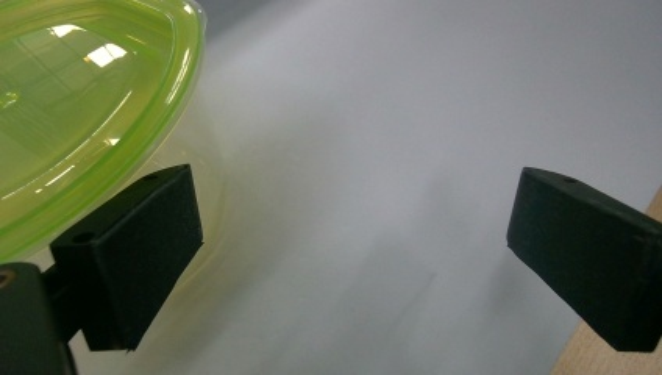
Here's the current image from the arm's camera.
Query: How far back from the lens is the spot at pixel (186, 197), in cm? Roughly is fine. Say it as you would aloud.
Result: Eight centimetres.
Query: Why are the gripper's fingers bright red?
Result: They aren't red; they're black.
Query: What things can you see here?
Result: A container with a green lid, a pale surface, a wooden edge and black gripper fingers
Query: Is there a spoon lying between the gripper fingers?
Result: No, there isn't.
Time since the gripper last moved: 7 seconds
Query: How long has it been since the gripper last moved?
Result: 7 seconds
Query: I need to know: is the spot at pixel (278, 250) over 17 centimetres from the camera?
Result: No.
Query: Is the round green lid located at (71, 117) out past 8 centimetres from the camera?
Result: Yes.
